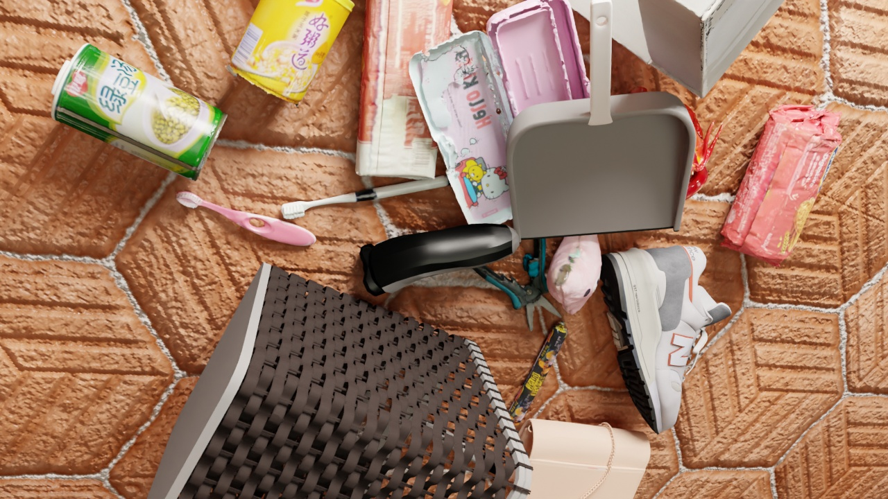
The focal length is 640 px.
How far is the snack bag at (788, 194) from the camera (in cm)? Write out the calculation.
Edges: (812, 105), (749, 255)
True span ≈ 17.5 cm
Span in pixels = √((812 - 749)² + (255 - 105)²) = 163 px
Distance = focal length × true span / span in pixels = 640 × 17.5 / 163 = 68.7 cm
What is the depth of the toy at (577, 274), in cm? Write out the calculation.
Edges: (588, 235), (568, 313)
True span ≈ 8.7 cm
Span in pixels = √((588 - 568)² + (313 - 235)²) = 81 px
Distance = focal length × true span / span in pixels = 640 × 8.7 / 81 = 68.7 cm
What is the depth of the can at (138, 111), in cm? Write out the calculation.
Edges: (57, 75), (210, 148)
True span ≈ 14.2 cm
Span in pixels = √((210 - 57)² + (148 - 75)²) = 170 px
Distance = focal length × true span / span in pixels = 640 × 14.2 / 170 = 53.5 cm
